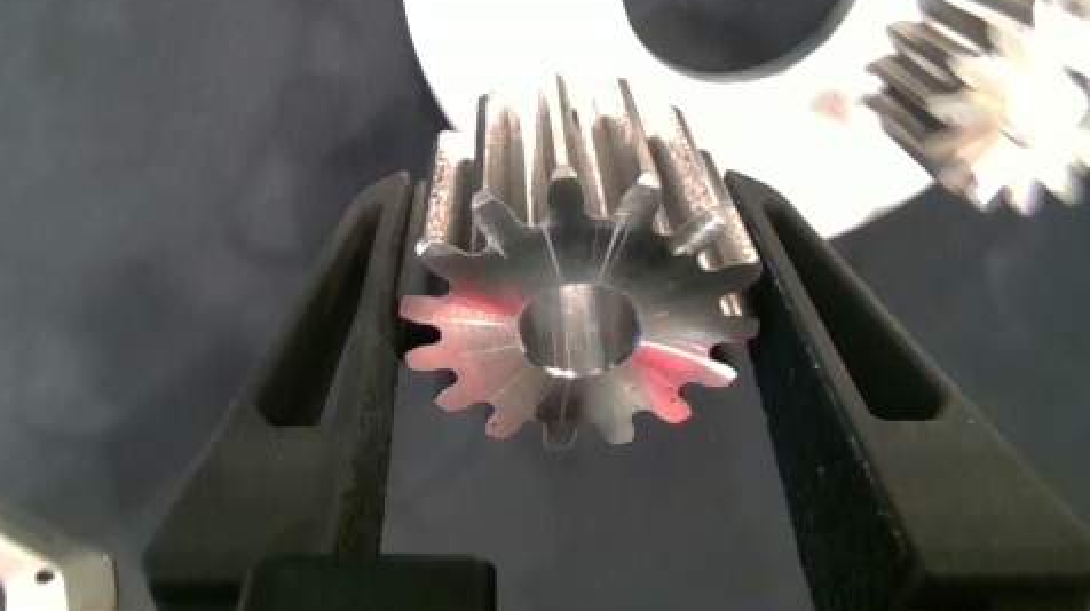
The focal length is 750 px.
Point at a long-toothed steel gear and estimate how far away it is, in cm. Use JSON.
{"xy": [585, 241], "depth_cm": 9.2}
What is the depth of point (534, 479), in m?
0.235
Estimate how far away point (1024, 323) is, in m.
0.202
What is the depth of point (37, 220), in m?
0.191
